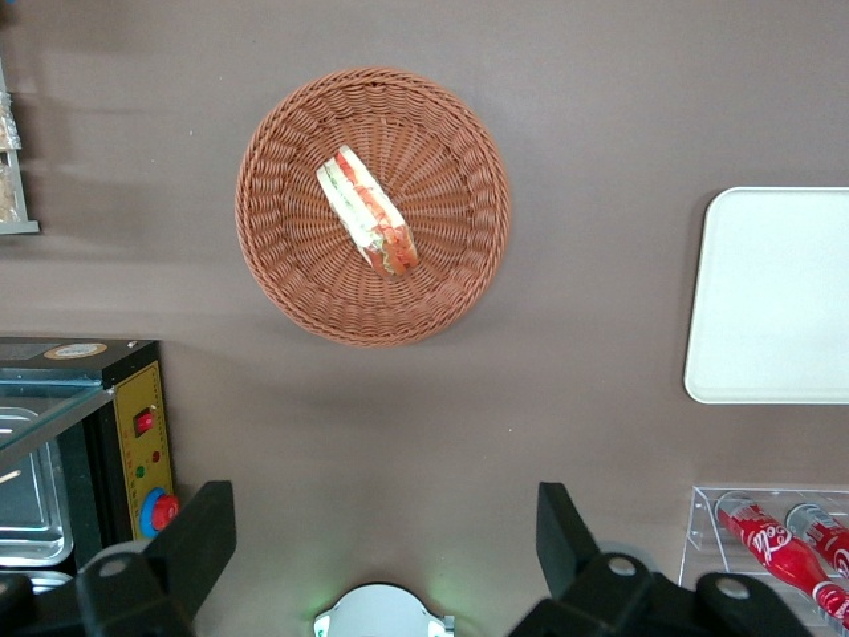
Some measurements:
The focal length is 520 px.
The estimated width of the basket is 29.2 cm.
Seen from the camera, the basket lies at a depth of 57.5 cm.
